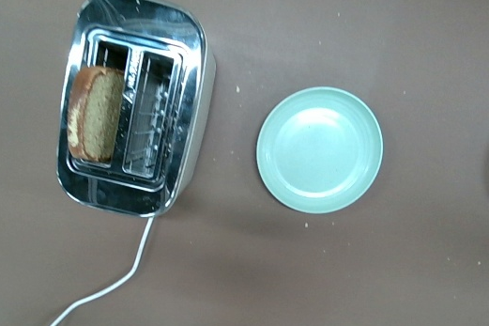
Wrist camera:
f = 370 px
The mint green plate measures 7.8 inches across.
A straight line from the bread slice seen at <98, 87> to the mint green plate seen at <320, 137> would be 13.9 inches long.
